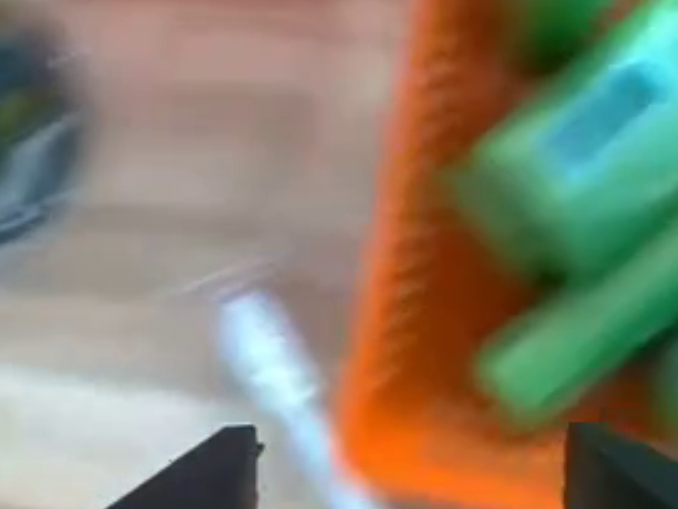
Guess how far the point at column 63, row 326 is from the lens.
Answer: Approximately 0.236 m.
Could you tell me how far apart the point at column 6, row 383 and the point at column 468, row 105 really are?
Answer: Somewhere around 0.156 m.
Please report the distance between the lens and the point at column 468, row 105.
Answer: That's 0.215 m.
